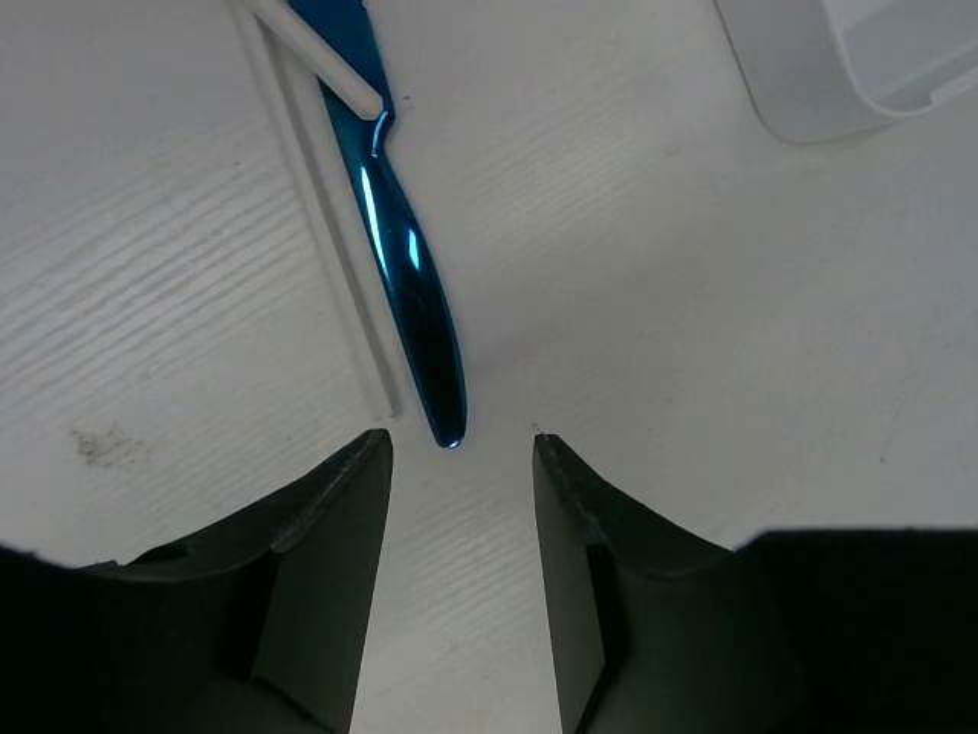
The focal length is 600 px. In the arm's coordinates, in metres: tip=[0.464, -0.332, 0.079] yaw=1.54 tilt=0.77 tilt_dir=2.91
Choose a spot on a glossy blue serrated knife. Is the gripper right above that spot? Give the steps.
Glossy blue serrated knife: pixel (369, 164)
Spot straight below the gripper: (441, 412)
Error right in the image ≈ -0.020 m
Error up in the image ≈ 0.074 m
Image right, in the arm's axes = (cos(yaw), sin(yaw)) = (cos(1.54), sin(1.54)) = (0.031, 1.000)
Image up, in the arm's axes = (-sin(yaw), cos(yaw)) = (-1.000, 0.031)
Move = error right × image right + error up × image up = -0.020 × (0.031, 1.000) + 0.074 × (-1.000, 0.031) = (-0.075, -0.018) m
New position = tip + move = (0.464, -0.332) + (-0.075, -0.018) = (0.389, -0.350) m
Distance to move = √((-0.075)² + (-0.018)²) = 0.077 m
Lined up (within 0.02 m)? 0.077 ≥ 0.02, so no
